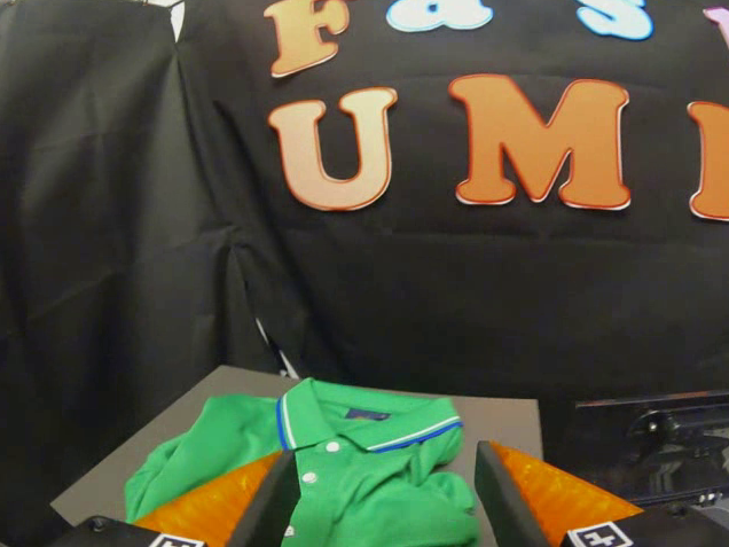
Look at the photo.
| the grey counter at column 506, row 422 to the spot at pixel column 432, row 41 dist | 31.4 inches |
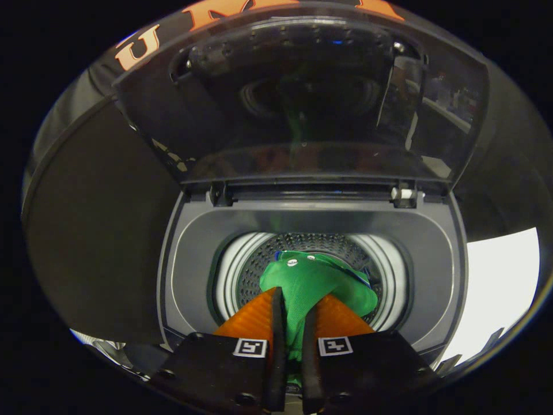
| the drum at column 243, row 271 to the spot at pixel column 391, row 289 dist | 8.5 inches |
